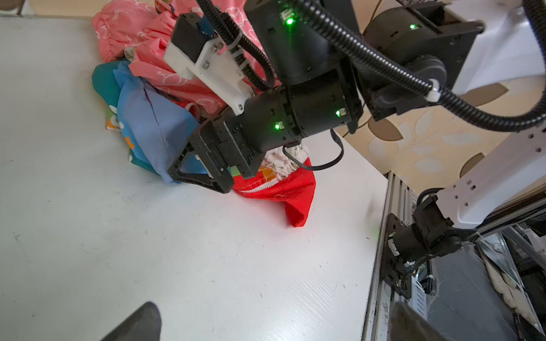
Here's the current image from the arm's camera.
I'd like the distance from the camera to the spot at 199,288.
26.1 cm
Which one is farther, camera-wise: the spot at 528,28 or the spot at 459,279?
the spot at 459,279
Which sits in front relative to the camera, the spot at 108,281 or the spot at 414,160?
the spot at 108,281
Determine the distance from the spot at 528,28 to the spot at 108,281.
41.4 cm
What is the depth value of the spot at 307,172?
43.8 cm
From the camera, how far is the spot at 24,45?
34.4 cm
